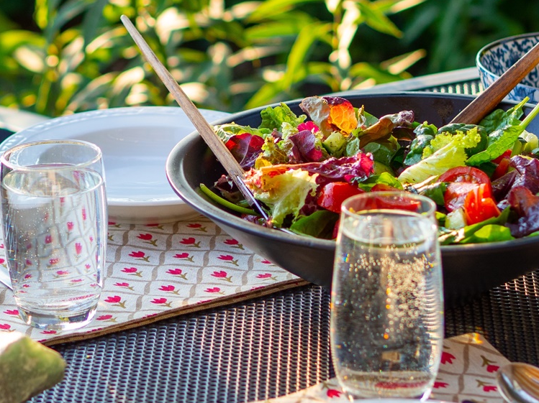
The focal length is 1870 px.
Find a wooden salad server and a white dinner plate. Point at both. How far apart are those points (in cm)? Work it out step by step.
Wooden salad server: at (195, 117), depth ≈ 135.3 cm
White dinner plate: at (127, 156), depth ≈ 160.7 cm
Gap across the image ≈ 8.0 cm
Depth gap = 160.7 − 135.3 = 25.4 cm
Distance = √(gap across the image² + depth gap²) = √(8.0² + 25.4²) = 26.6 cm
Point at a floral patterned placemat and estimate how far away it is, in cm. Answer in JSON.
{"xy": [132, 256], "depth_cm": 142.4}
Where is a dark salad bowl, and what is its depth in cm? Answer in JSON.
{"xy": [456, 258], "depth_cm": 121.0}
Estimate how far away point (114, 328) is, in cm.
130.1
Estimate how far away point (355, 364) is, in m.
1.167
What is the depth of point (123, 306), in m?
1.331
